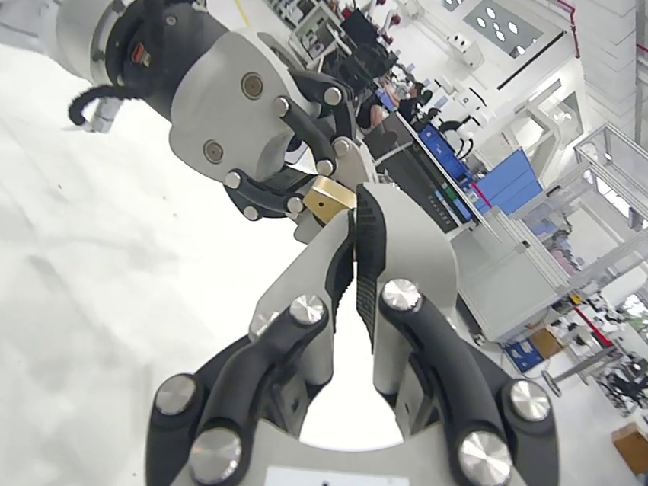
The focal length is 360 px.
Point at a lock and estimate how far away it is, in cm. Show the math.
Pixel: (324, 200)
Edges: (311, 212), (343, 186)
Apparent size = √((343 − 311)² + (212 − 186)²) = 41 px
Real size ≈ 1.9 cm
Distance from the camera = focal length × real size ÷ apparent size = 360 × 1.9 ÷ 41 = 16.7 cm
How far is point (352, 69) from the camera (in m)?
4.852
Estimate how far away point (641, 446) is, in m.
4.390
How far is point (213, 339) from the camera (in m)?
0.313
